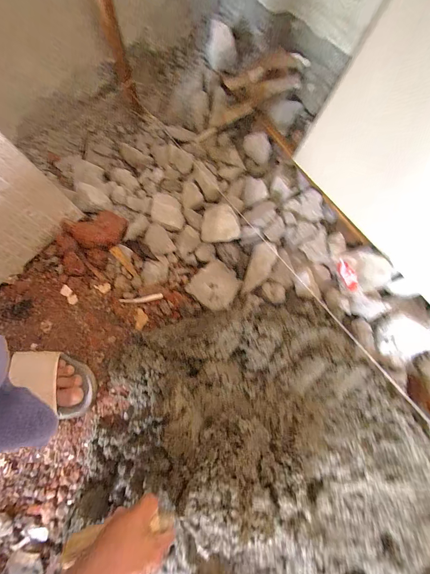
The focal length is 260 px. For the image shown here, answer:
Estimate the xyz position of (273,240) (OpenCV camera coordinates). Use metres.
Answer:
(0.120, -0.095, 0.531)

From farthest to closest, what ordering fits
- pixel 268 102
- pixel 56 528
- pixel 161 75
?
pixel 161 75 > pixel 268 102 > pixel 56 528

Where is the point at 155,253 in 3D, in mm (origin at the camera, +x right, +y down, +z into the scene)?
(-128, -72, 561)

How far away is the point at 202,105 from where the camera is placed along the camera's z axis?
0.652m

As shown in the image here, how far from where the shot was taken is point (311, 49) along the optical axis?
53.1 cm

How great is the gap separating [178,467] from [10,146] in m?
0.565

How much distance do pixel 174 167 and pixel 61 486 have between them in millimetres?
675

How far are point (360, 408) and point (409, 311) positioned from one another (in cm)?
21.0

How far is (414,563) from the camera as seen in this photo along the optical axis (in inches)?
14.87

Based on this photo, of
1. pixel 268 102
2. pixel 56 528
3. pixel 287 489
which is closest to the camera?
pixel 287 489

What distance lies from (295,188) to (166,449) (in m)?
0.557

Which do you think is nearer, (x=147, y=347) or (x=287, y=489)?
(x=287, y=489)

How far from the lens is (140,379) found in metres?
0.450

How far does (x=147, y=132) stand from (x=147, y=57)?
0.155m

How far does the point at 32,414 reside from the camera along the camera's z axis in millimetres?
230

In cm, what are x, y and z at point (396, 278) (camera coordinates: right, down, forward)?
(36.3, -1.7, 52.1)

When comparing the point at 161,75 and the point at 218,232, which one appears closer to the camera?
the point at 218,232

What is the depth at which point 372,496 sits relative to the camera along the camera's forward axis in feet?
1.372

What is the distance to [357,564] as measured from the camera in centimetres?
39.2

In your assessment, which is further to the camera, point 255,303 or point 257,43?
point 257,43

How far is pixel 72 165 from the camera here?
2.045 ft

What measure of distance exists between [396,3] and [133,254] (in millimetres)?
635

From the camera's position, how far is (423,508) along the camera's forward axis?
1.315ft
